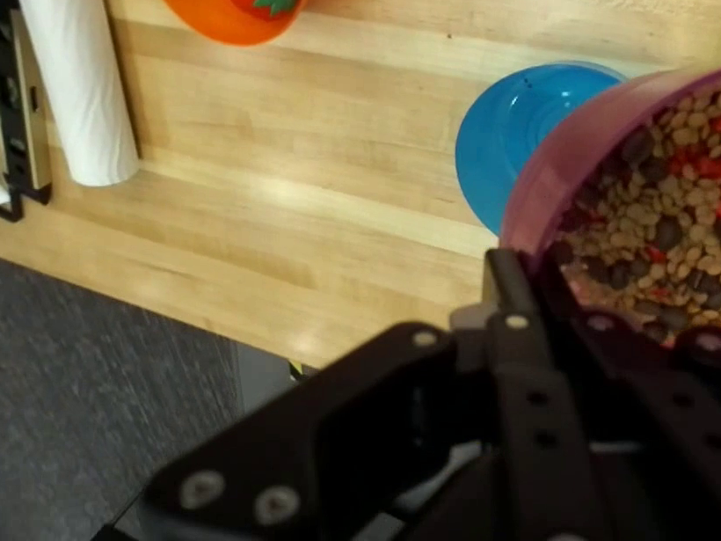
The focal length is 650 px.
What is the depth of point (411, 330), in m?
0.12
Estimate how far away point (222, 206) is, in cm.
53.9
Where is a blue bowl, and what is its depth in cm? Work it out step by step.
Pixel: (517, 111)
Endpoints: (464, 195), (573, 61)
Span in the image = sqrt((573 - 464)^2 + (195 - 61)^2) = 173 px
Actual span: about 9.7 cm
Depth = focal length * actual span / span in the image = 650 * 9.7 / 173 = 36.4 cm
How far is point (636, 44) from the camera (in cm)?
34.8
